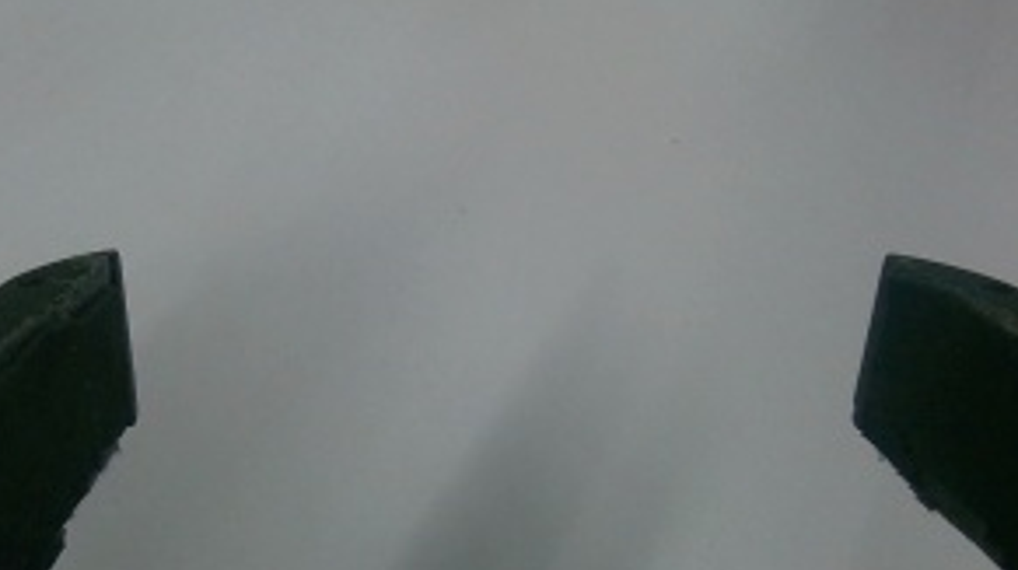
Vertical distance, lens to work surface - 18 centimeters
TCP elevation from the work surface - 8 centimeters
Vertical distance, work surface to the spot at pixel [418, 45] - 0 centimeters
